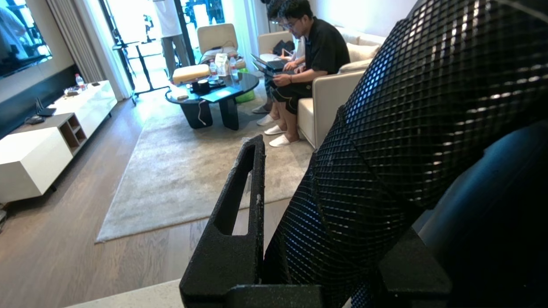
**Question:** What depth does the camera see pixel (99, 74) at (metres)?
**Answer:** 3.91 m.

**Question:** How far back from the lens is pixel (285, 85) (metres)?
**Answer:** 2.35 m.

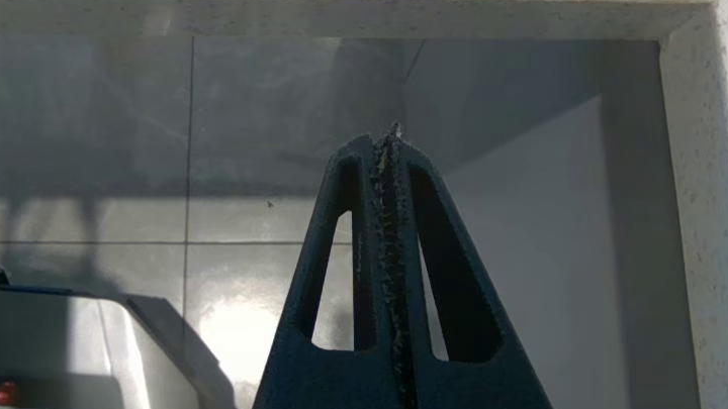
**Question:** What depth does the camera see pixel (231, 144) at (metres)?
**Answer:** 1.06 m.

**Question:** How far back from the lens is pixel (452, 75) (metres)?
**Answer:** 0.70 m.

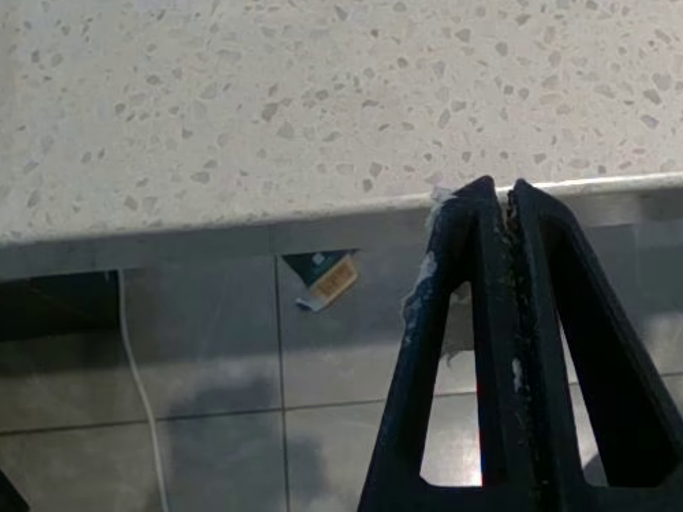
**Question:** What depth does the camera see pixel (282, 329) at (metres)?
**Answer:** 1.09 m.

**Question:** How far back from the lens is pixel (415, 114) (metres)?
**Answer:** 0.24 m.

